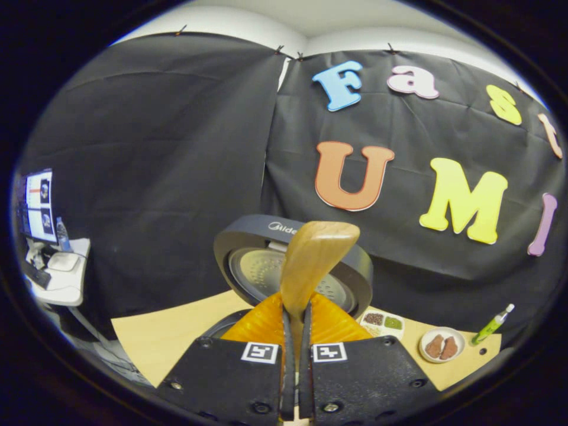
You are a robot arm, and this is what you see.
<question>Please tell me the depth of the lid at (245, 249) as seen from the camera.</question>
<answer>~21.4 centimeters</answer>
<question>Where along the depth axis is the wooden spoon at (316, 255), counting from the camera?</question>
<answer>~9.1 centimeters</answer>
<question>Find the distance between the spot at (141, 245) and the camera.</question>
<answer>~80.9 centimeters</answer>
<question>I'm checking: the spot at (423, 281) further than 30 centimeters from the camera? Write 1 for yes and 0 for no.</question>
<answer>1</answer>
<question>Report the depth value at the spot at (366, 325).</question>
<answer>~46.4 centimeters</answer>
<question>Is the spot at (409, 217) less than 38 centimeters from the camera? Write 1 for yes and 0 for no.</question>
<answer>0</answer>
